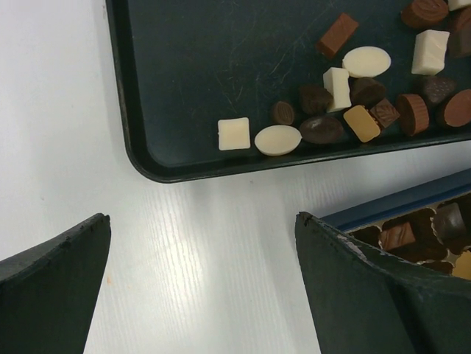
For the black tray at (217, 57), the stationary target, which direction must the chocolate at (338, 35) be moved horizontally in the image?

left

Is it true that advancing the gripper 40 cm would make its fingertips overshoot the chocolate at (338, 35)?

Yes

